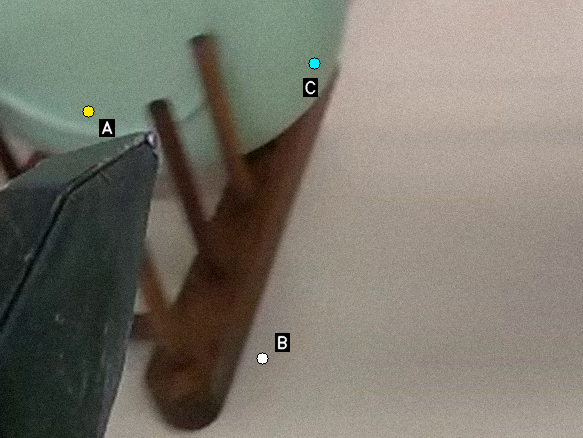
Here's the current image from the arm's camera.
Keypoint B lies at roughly 29.1 centimeters from the camera.
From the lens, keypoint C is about 31.7 centimeters away.
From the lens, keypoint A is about 34.1 centimeters away.
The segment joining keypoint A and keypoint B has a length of 12.7 centimeters.
